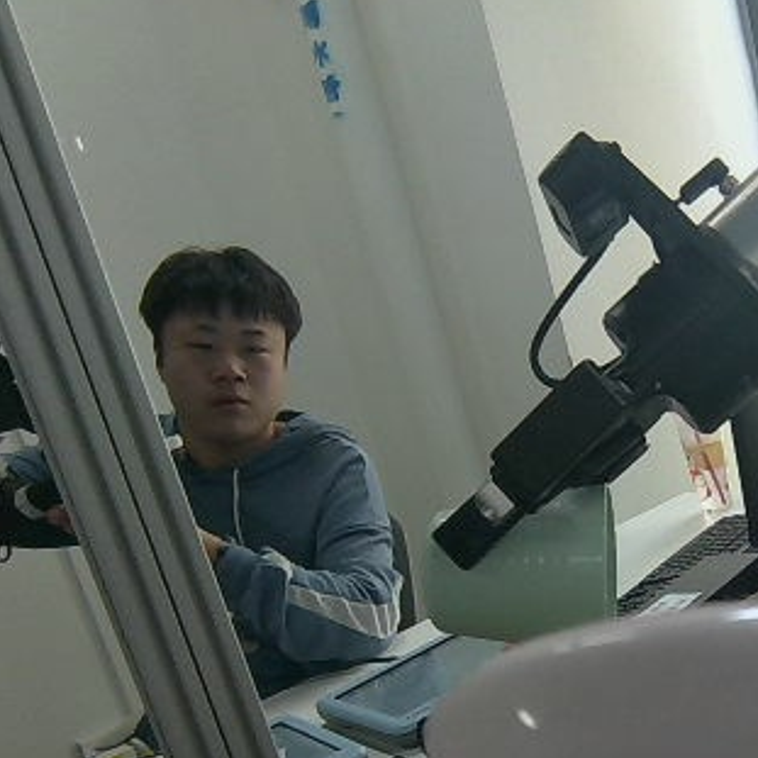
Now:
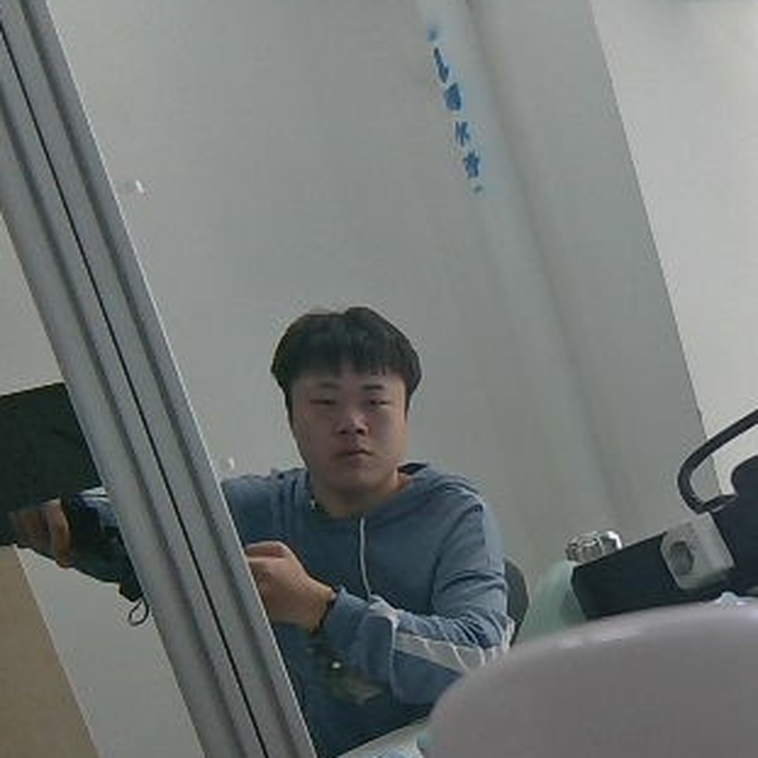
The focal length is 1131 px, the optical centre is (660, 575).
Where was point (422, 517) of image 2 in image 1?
[301, 468]
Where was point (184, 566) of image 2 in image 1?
[137, 553]
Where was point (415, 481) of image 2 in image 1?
[291, 430]
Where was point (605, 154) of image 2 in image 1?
[478, 88]
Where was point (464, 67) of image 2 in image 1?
out of view
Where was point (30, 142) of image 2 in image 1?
out of view
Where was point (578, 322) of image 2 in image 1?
[447, 262]
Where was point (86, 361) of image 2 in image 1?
[32, 337]
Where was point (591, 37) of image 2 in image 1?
out of view
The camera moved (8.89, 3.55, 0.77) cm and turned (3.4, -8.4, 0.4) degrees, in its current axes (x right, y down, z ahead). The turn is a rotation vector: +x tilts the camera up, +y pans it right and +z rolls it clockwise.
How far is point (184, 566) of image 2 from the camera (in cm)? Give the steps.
Same point in image 1: (137, 553)
Lens distortion: small
With the camera's turn undone = (137, 553) rotated by (-3.4, 8.4, -0.4) degrees = (327, 623)
Disparity in x = 327 - 184 = 143 px
Pixels from centre = 327 - 660 = -333 px
Depth = (focal length * move right - pixels from centre * move ahead) / disparity = (1131 * 8.89 - (-333) * 0.77) / 143 = (10054.59 - (-256.41)) / 143 = 10311 / 143 = 72.1 cm
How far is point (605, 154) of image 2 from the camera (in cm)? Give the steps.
Same point in image 1: (478, 88)
Lens distortion: small
With the camera's turn undone = (478, 88) rotated by (-3.4, 8.4, -0.4) degrees = (645, 172)
Disparity in x = 645 - 605 = 40 px
Pixels from centre = 645 - 660 = -15 px
Depth = (focal length * move right - pixels from centre * move ahead) / disparity = (1131 * 8.89 - (-15) * 0.77) / 40 = (10054.59 - (-11.55)) / 40 = 10066.14 / 40 = 251.7 cm
